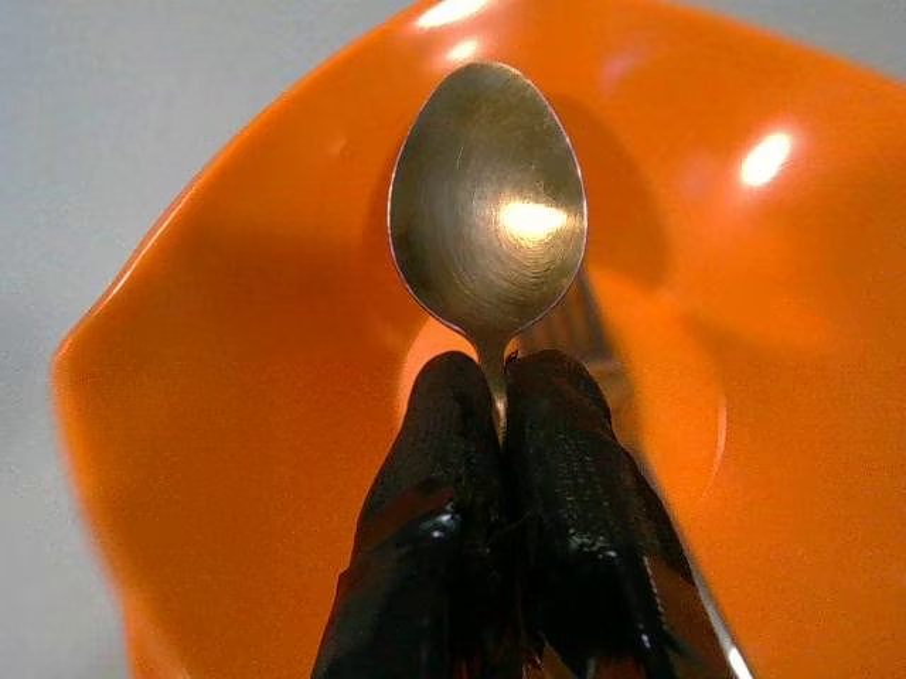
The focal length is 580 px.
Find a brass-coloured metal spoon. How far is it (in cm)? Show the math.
Pixel: (487, 212)
Opposite edges: (389, 198), (571, 281)
Apparent span = sqrt((571 - 389)^2 + (281 - 198)^2) = 200 px
Physical span ≈ 4.1 cm
Distance = focal length * physical span / apparent span = 580 * 4.1 / 200 = 11.9 cm
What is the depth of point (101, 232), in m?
0.187
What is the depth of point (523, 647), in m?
0.064
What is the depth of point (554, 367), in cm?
9.0
